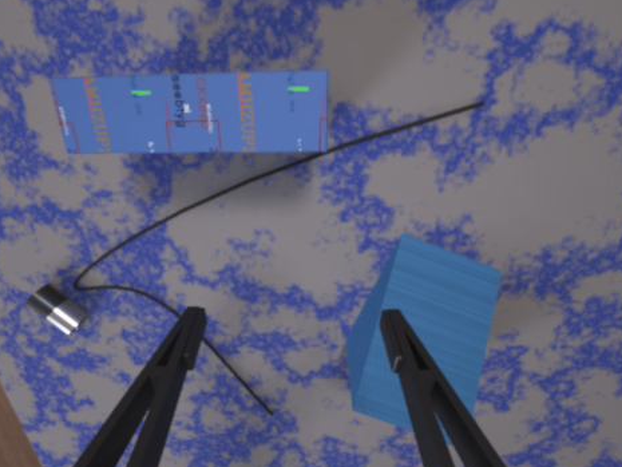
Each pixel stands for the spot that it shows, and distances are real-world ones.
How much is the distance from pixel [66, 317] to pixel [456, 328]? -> 36.3cm
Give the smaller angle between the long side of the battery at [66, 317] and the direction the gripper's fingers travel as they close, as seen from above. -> 44°
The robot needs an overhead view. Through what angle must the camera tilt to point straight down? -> 21°
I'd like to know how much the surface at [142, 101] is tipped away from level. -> 0°
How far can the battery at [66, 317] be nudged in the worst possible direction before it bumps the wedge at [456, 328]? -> 26.4cm
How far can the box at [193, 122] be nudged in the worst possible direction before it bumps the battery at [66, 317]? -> 19.3cm
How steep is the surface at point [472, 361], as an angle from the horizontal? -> 34°
